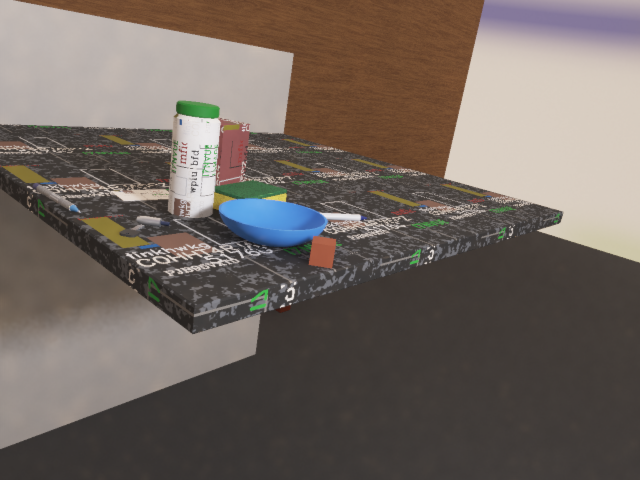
what's the real distance the jar at (193, 160) to the bowl at (272, 219)
A. 0.13 m
B. 0.07 m
A
Quick one: depth of point (331, 256)?
A. 0.17 m
B. 0.32 m
C. 0.09 m
D. 0.60 m
D
i need the depth for the bowl at (272, 219)
A. 0.21 m
B. 0.72 m
C. 1.34 m
D. 0.39 m
B
Say whether the card at (142, 194) sits closer to the lens than point (39, 91) does.
A. No
B. Yes
B
Measure the card at (142, 194) to the pen at (55, 198), straight line.
A. 0.09 m
B. 0.13 m
B
What's the straight distance from point (39, 91) over to point (331, 256)?
A. 0.47 m
B. 0.23 m
C. 0.96 m
C
Need the farther of point (369, 102) and the pen at (55, 198) from the camera.
A. the pen at (55, 198)
B. point (369, 102)
B
